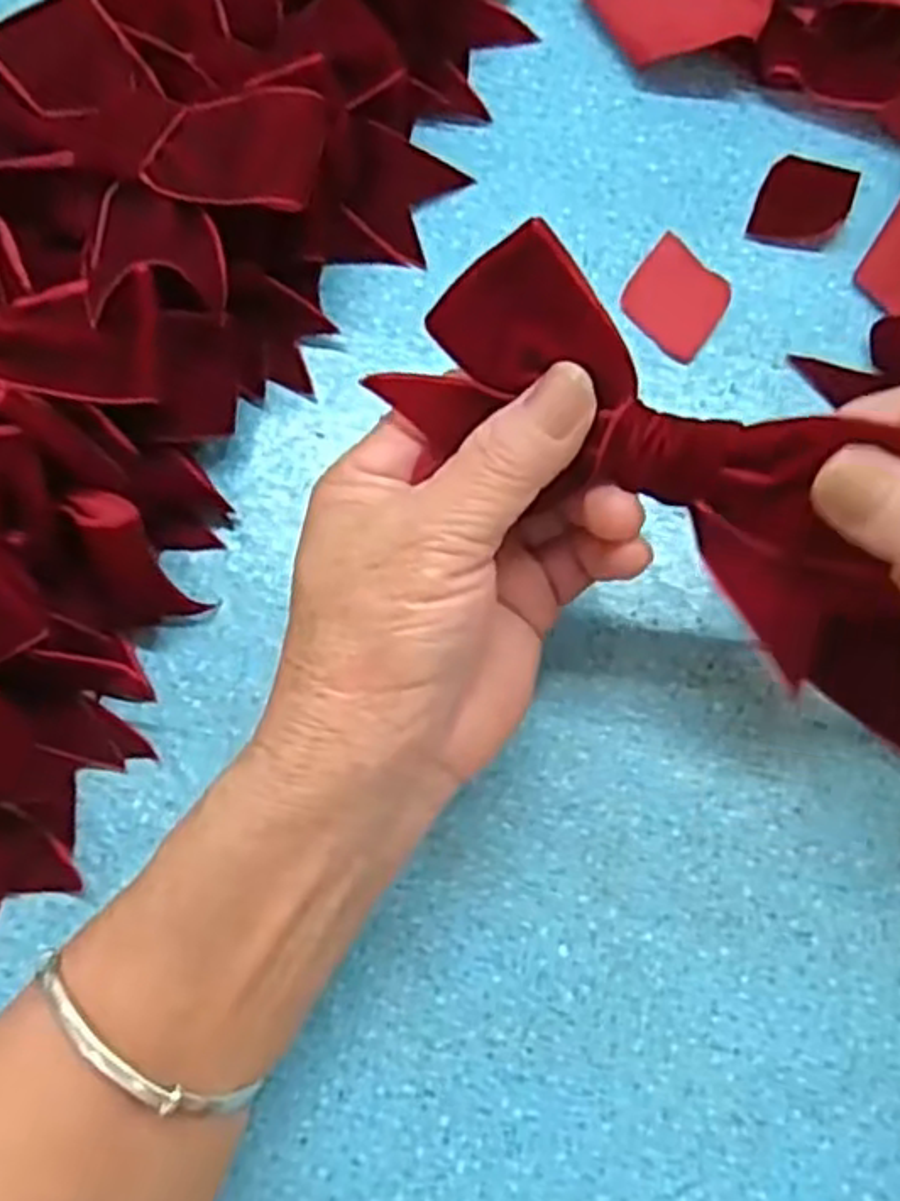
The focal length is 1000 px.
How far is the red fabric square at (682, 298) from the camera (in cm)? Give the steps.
Edges: (639, 264), (714, 331)
Real span ~ 3.5 cm
Apparent span = sqrt((714 - 639)**2 + (331 - 264)**2) = 101 px
Depth = focal length * real span / apparent span = 1000 * 3.5 / 101 = 34.7 cm
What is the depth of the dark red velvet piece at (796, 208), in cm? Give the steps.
Edges: (757, 193), (847, 218)
Real span ~ 3.4 cm
Apparent span = sqrt((847 - 757)**2 + (218 - 193)**2) = 93 px
Depth = focal length * real span / apparent span = 1000 * 3.4 / 93 = 36.6 cm
